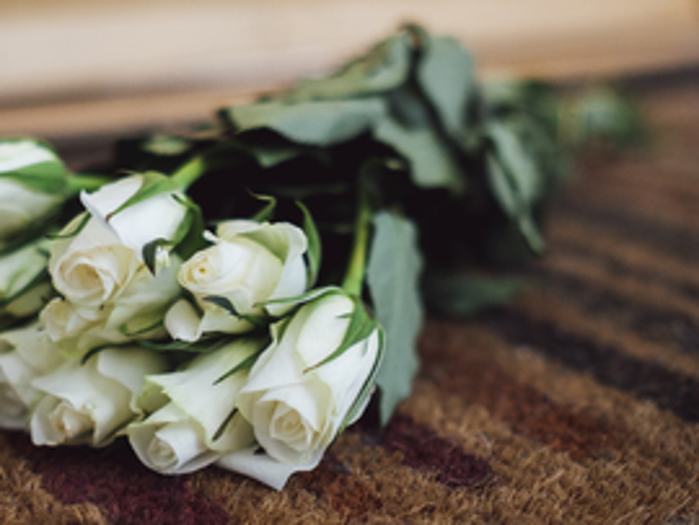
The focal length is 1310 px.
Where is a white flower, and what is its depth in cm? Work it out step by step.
Location: (304, 389)
Opposite edges: (260, 479), (350, 298)
Span in the image = √((350 - 260)² + (479 - 298)²) = 202 px
True span ≈ 6.3 cm
Depth = focal length × true span / span in the image = 1310 × 6.3 / 202 = 40.9 cm
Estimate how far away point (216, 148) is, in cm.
50.5
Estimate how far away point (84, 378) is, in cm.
43.8
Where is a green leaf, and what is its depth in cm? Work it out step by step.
Location: (397, 303)
Opposite edges: (387, 422), (392, 213)
Span in the image = √((392 - 387)² + (422 - 213)²) = 209 px
True span ≈ 7.7 cm
Depth = focal length × true span / span in the image = 1310 × 7.7 / 209 = 48.3 cm
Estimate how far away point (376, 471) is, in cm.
44.3
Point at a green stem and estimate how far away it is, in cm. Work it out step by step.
Location: (358, 249)
Opposite edges: (353, 296), (366, 195)
Span in the image = √((366 - 353)² + (296 - 195)²) = 102 px
True span ≈ 3.7 cm
Depth = focal length × true span / span in the image = 1310 × 3.7 / 102 = 47.5 cm
